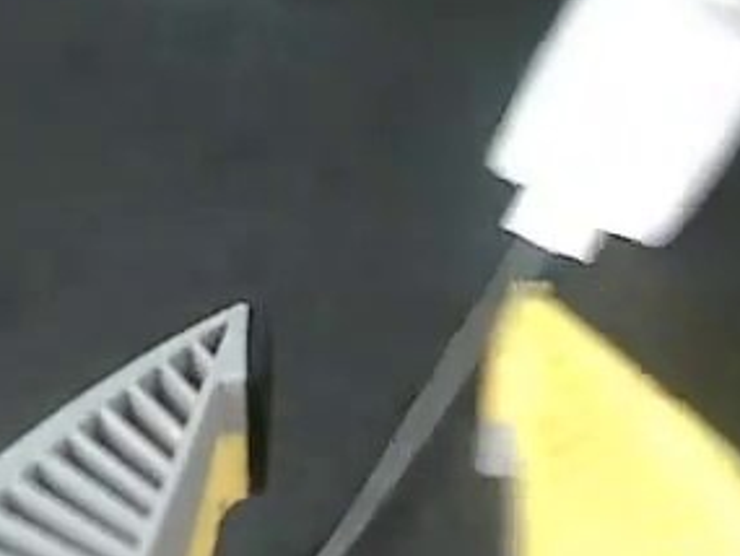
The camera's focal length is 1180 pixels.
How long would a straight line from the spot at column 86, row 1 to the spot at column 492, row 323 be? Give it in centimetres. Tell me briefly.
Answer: Approximately 9.4 cm.
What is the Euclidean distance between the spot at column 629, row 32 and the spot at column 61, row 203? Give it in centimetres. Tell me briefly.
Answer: Roughly 10.5 cm in a straight line.
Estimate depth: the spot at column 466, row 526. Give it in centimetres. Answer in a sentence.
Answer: The depth is 21.8 cm.
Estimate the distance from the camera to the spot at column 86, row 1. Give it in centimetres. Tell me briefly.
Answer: Looks like 21.1 cm.
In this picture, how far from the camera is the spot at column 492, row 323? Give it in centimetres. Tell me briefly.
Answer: Approximately 21.3 cm.
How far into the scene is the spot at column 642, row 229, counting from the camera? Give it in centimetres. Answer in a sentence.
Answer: That's 20.6 cm.
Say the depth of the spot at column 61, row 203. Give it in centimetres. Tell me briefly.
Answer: Roughly 21.5 cm.
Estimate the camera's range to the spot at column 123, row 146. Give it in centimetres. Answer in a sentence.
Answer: It's roughly 21.3 cm from the lens.
